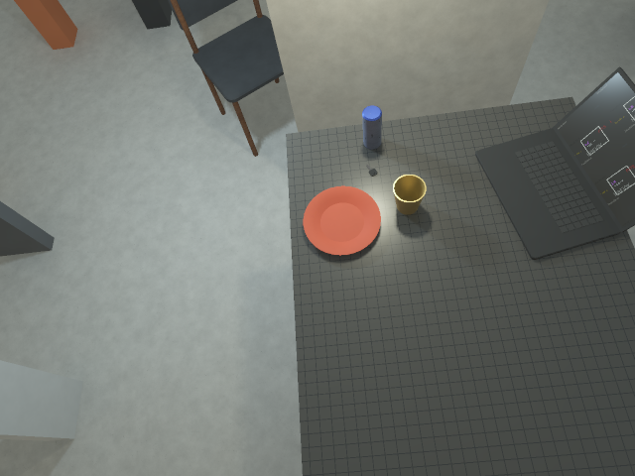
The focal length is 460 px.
Along the viewing direction, how far away is the can @ (372, 127), in metres? Roughly is fine. Leave out the unit.
Answer:
1.2
Estimate the distance between the camera and the cup @ (409, 192). [metres] Roughly is fine. Leave out the unit.
Answer:
1.2
In this picture, how far from the camera is the plate @ (341, 220), in metres? Roughly is fine. Leave out the unit.
Answer:
1.2
Can you tell if the laptop @ (591, 171) is more than 2m away from the camera?
Answer:
No.
Using depth, how far is the can @ (372, 127) from the laptop @ (591, 171), in metres? Roughly is fine. Leave out the unit.
Answer:
0.6
Work out how far the cup @ (409, 192) is from the plate @ (341, 220). [metres] Roughly is fine. Leave out the unit.
Answer:
0.2
What distance separates the point at (154, 348) from the camera, in metres? Roughly is fine. Leave out the unit.
Answer:
2.1
please estimate depth for the point at (530, 140)
[metres] Roughly is fine. Leave out the unit.
Answer:
1.3
